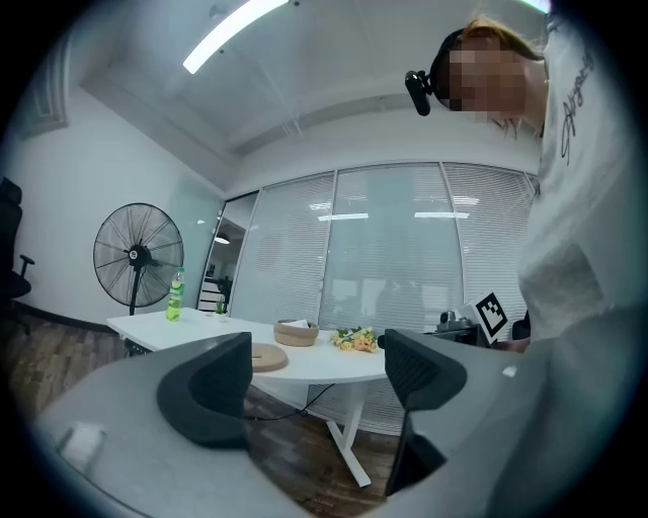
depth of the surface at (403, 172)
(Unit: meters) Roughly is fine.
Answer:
1.26
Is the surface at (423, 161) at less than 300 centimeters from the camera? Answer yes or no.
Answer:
yes
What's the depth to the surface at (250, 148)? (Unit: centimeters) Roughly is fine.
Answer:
236
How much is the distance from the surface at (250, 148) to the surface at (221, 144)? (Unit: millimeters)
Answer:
553
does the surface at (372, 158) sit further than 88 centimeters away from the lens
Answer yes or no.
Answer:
yes
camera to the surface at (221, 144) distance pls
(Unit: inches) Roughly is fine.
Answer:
80
